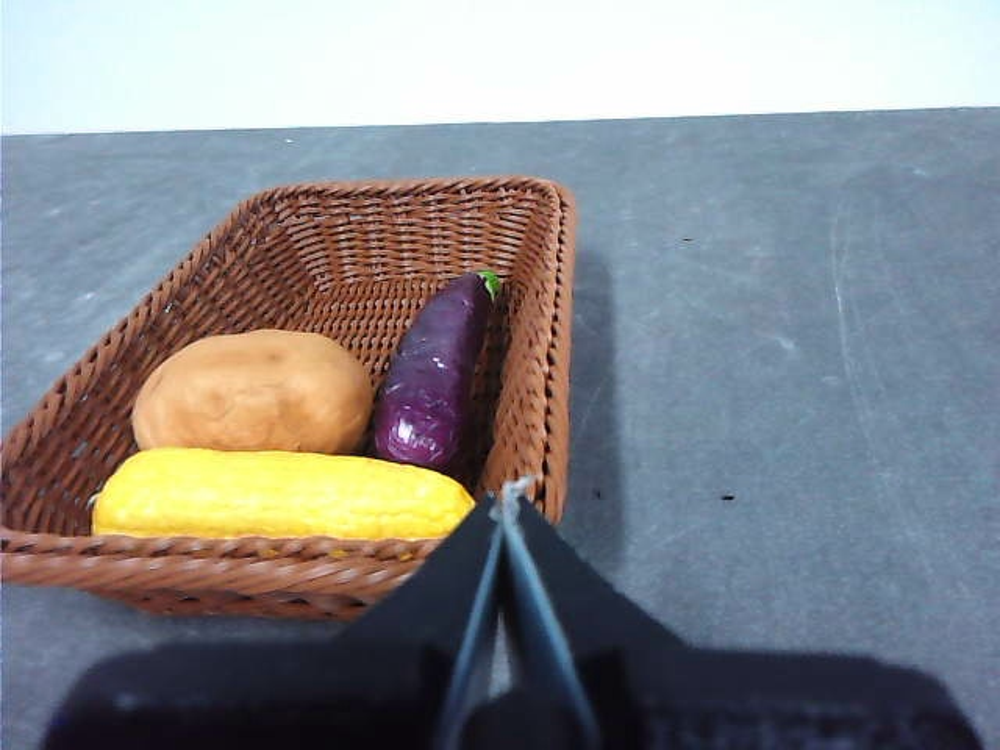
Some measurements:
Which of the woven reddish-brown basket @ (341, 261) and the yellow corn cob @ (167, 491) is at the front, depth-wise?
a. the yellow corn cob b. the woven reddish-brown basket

a

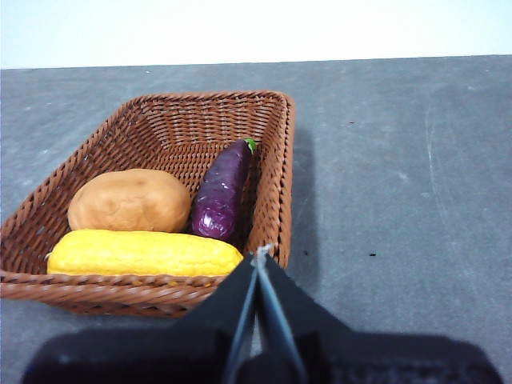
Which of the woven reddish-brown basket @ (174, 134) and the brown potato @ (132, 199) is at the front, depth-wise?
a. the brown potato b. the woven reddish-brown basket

a

